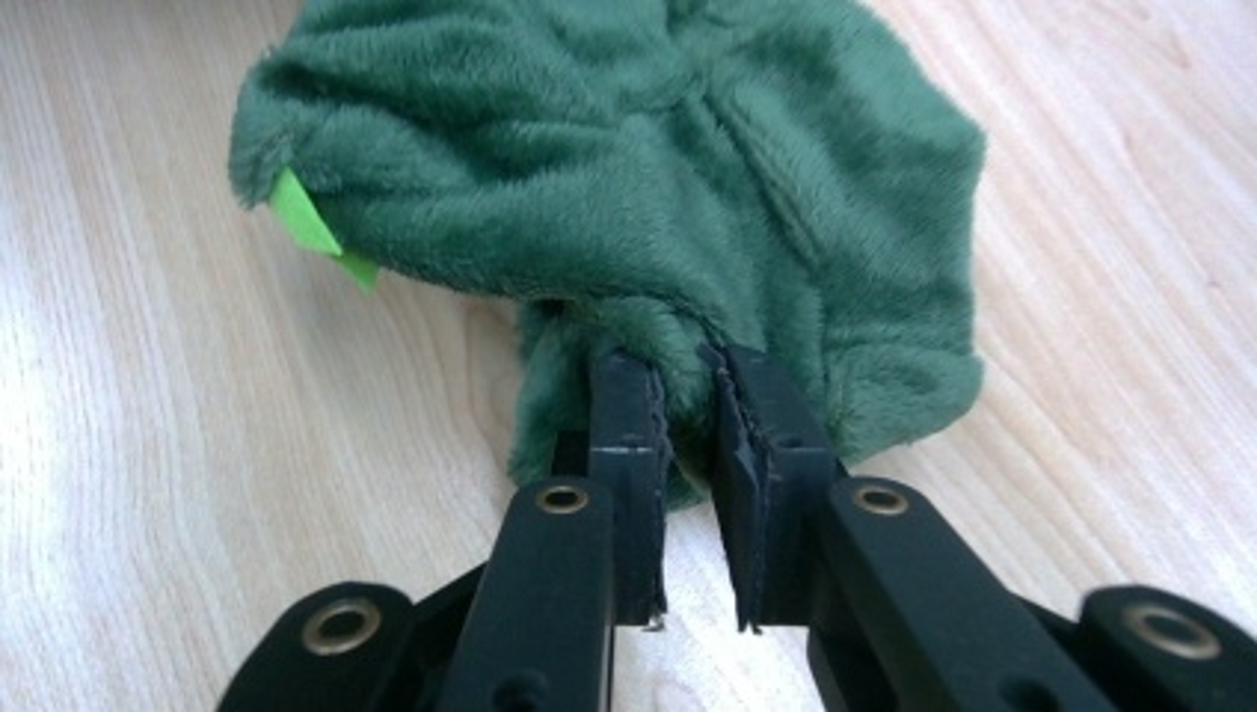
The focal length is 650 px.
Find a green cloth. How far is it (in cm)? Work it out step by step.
Position in the image: (677, 170)
Opposite edges: (336, 240), (967, 240)
Size in the image = 967 - 336 = 631 px
Physical size ≈ 10.5 cm
Depth = focal length × physical size / size in the image = 650 × 10.5 / 631 = 10.8 cm
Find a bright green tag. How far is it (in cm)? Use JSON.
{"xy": [289, 200], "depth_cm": 9.0}
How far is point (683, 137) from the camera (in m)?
0.11
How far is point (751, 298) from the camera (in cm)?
10.1
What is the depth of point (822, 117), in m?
0.11
